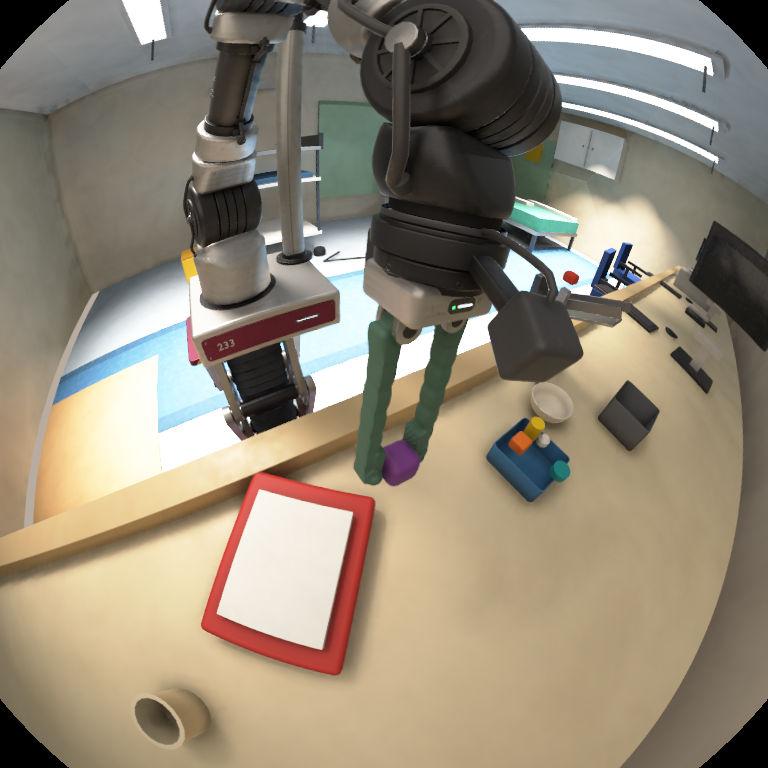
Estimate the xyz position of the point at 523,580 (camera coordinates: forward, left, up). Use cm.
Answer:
(40.5, -24.4, -34.4)

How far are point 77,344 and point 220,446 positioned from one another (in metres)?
2.691

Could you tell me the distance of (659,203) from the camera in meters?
3.016

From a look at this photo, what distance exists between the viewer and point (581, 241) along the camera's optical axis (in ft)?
15.969

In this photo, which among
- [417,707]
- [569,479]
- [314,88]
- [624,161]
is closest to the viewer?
[417,707]

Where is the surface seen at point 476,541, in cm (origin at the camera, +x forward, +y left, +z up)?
(46.1, -16.3, -27.8)

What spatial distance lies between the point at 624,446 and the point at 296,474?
31.87 inches

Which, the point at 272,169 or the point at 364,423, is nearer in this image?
the point at 364,423

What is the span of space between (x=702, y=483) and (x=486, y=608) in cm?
82.6

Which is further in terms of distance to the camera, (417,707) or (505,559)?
(505,559)

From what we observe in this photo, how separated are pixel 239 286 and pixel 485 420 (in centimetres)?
58.6

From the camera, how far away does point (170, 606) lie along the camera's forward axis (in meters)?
0.317

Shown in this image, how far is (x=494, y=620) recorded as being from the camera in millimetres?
359

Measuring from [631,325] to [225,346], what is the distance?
5.349 feet

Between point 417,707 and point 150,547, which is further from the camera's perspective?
point 150,547

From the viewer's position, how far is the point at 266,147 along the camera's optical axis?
3138mm

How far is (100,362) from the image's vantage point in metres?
1.902

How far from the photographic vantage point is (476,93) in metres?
0.061

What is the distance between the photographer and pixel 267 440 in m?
0.525

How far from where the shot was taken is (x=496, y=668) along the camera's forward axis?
0.974ft

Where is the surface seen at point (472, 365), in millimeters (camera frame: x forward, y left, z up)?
(707, -216, 45)

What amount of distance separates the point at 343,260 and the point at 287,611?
3498 millimetres

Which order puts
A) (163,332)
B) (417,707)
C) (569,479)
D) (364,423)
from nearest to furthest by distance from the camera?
(364,423)
(417,707)
(569,479)
(163,332)
